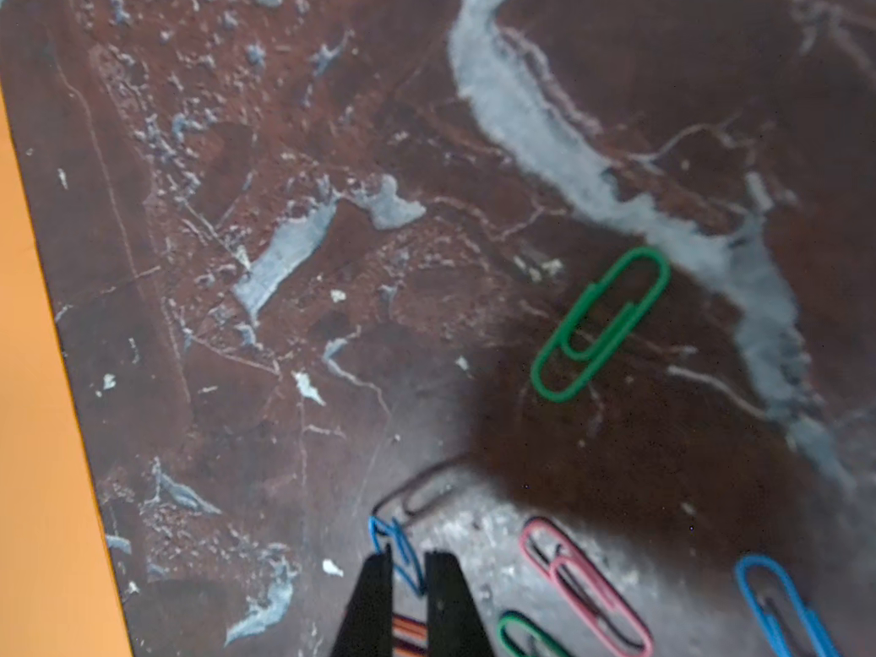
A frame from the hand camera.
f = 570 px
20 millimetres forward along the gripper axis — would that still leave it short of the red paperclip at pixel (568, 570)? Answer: no
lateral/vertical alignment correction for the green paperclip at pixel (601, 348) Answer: 32 millimetres right, then 33 millimetres up
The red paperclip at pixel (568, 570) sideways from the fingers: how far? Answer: 29 millimetres right
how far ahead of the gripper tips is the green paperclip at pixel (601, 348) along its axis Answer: approximately 16 millimetres
